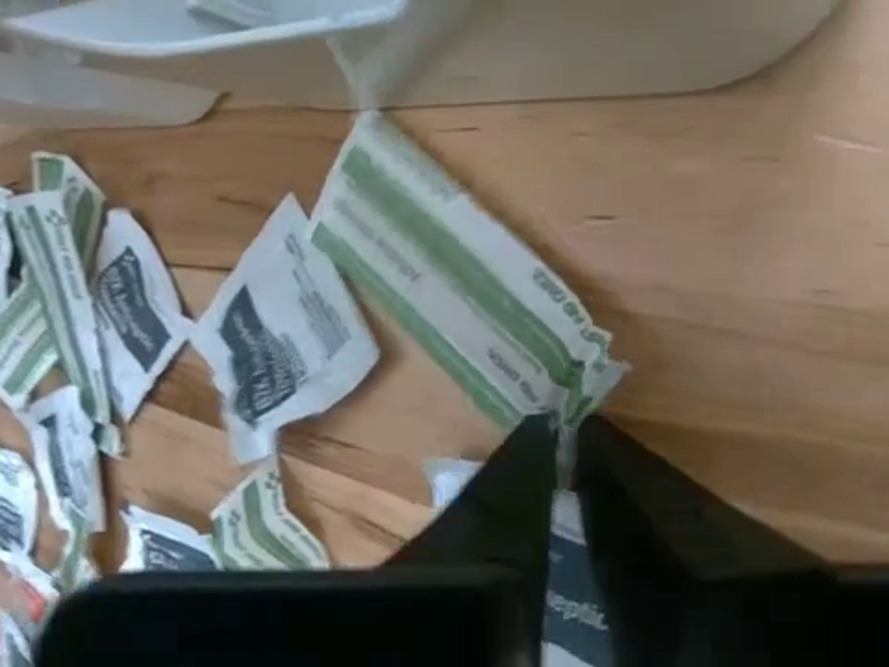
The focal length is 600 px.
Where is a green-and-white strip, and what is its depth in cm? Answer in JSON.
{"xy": [41, 228], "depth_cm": 17.1}
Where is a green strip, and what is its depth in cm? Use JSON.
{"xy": [473, 278], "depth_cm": 10.4}
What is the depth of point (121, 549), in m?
0.169
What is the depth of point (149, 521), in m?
0.161
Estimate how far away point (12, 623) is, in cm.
20.5
